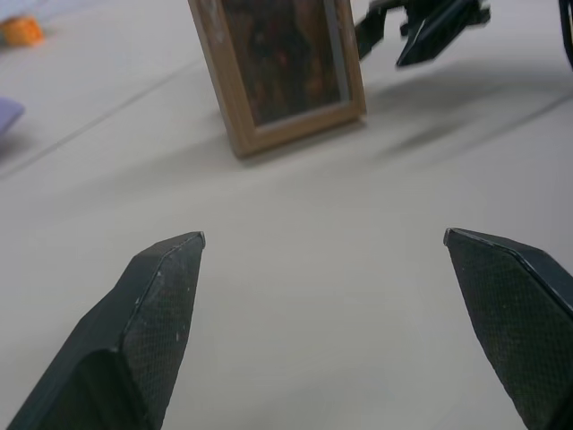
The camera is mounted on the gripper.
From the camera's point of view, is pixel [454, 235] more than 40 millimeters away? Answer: Yes
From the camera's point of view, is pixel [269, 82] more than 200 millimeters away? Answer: Yes
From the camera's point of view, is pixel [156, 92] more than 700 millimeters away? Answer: No
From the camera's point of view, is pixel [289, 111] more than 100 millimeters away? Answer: Yes
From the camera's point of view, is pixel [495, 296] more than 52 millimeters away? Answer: Yes
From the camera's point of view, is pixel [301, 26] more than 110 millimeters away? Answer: Yes
